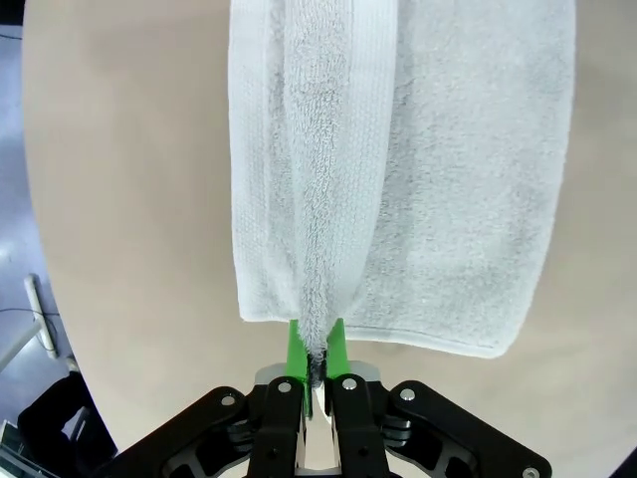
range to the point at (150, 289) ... 20.1 cm
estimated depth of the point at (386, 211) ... 16.0 cm
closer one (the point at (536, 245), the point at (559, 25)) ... the point at (559, 25)
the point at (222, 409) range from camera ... 9.6 cm
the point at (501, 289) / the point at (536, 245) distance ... 3.0 cm
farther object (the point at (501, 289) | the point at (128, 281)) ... the point at (128, 281)
